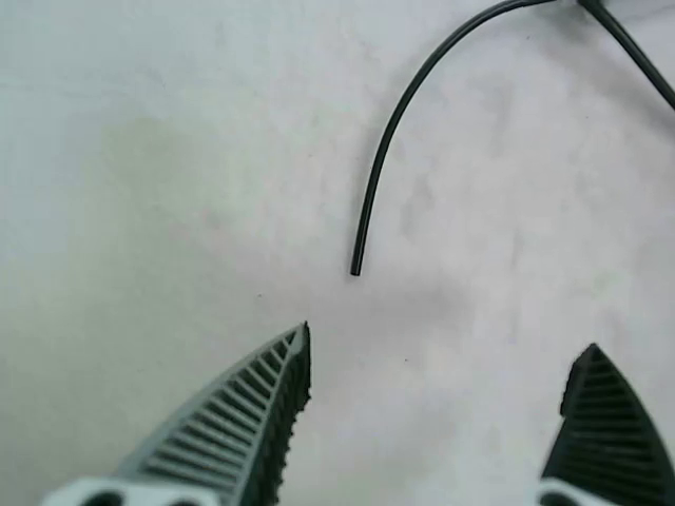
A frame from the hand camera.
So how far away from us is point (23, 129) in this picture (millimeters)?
201
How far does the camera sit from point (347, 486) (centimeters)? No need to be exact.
16
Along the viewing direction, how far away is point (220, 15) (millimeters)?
194
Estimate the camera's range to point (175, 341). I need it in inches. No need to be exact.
7
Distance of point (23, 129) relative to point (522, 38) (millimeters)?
203
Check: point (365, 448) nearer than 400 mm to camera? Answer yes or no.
Yes.
